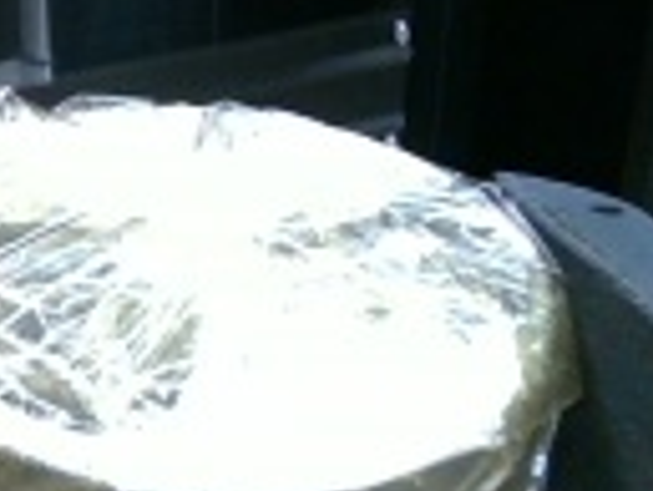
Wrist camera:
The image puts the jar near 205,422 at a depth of 0.071 m.
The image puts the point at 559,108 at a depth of 1.595 m.
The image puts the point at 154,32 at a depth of 2.505 m.
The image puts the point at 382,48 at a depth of 0.636 m.
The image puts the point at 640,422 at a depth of 0.088 m.
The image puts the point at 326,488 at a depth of 0.069 m.
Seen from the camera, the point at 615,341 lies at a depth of 0.090 m.
